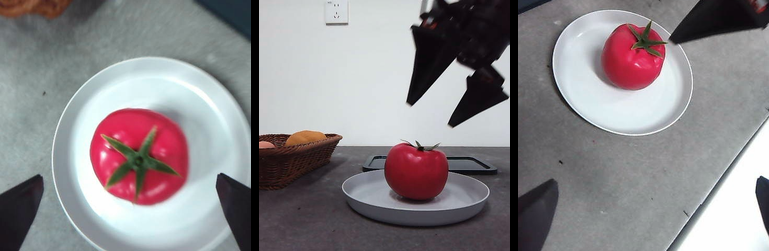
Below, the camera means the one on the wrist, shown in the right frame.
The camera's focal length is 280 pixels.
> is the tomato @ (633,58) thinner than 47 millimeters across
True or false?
False
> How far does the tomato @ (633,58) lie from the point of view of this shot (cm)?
I'd say 32.8 centimeters.
